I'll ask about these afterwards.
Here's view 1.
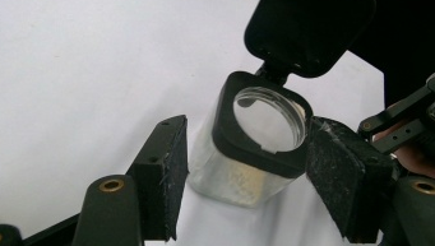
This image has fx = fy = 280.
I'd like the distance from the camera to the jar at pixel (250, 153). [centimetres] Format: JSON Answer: {"estimate_cm": 17.4}
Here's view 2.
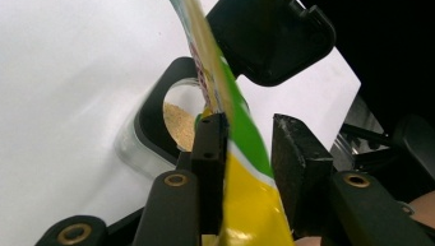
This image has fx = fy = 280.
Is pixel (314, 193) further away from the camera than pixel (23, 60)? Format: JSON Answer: {"estimate": false}
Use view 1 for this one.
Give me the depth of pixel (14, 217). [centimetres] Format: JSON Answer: {"estimate_cm": 17.8}
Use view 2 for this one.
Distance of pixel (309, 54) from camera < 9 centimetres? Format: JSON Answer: {"estimate": false}
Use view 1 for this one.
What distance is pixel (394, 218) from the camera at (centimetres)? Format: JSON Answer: {"estimate_cm": 6.7}
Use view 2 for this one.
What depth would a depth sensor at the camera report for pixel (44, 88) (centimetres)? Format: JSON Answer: {"estimate_cm": 22.4}
